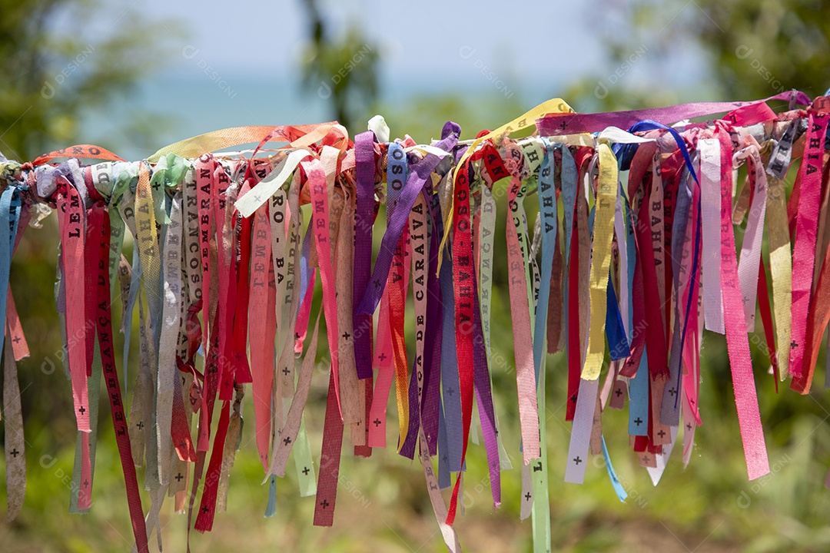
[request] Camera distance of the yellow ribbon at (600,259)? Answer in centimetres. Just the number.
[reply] 56.7
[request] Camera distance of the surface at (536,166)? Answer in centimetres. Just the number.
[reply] 57.1
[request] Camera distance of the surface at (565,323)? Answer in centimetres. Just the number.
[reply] 61.7
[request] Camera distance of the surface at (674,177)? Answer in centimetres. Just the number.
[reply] 58.4
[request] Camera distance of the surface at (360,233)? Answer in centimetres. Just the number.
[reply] 57.5
